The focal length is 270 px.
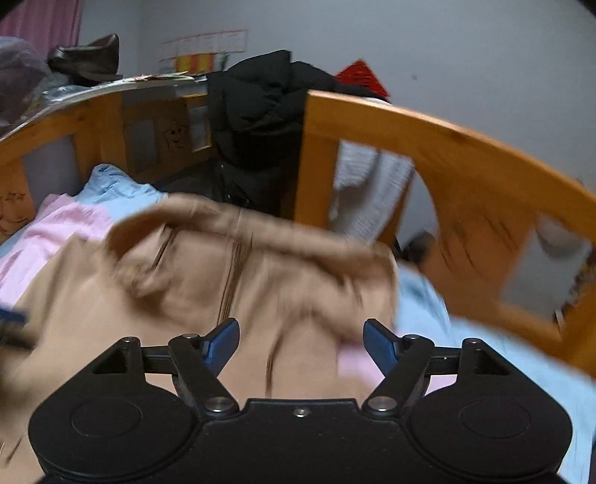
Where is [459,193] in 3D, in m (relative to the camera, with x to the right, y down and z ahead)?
(0.174, -0.067, 0.262)

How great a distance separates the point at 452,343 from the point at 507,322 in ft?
0.35

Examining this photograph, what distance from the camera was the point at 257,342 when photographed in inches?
9.67

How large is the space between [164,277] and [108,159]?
18.37 inches

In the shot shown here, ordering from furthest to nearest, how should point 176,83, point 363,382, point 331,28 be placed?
point 331,28
point 176,83
point 363,382

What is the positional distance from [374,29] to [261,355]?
6.277 feet

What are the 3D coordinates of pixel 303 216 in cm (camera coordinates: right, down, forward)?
(0.6, -5.3, 37.3)

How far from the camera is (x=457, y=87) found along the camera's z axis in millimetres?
1262

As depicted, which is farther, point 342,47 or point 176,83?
point 342,47

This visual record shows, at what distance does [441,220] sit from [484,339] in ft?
0.50

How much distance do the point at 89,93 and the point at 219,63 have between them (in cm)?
196.4

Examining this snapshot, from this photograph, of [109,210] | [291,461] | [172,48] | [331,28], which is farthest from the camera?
[172,48]

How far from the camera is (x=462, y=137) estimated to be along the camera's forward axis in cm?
23.3

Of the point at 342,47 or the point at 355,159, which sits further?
the point at 342,47

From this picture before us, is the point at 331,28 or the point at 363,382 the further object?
the point at 331,28

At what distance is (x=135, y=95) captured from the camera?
1.645ft

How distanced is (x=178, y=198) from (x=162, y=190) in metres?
0.57

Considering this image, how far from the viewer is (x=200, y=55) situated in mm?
1850

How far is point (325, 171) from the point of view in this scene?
33.0cm

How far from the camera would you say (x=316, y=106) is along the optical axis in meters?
0.29

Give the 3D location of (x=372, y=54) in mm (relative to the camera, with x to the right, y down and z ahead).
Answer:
(466, -1273, 1387)

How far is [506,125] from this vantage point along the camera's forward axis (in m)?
1.22

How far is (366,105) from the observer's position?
0.27 metres
